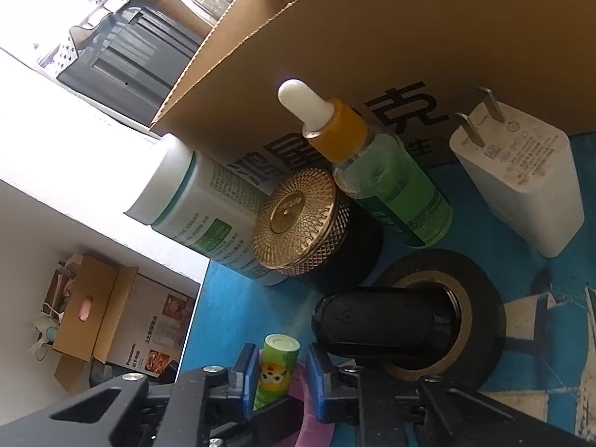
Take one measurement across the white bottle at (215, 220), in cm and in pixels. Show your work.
Physical size ≈ 4.8 cm
Edges: (198, 252), (239, 176)
Size in pixels = √((239 - 198)² + (252 - 176)²) = 86 px
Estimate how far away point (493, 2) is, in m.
0.08
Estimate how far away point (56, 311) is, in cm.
103.3
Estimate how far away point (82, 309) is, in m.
0.95
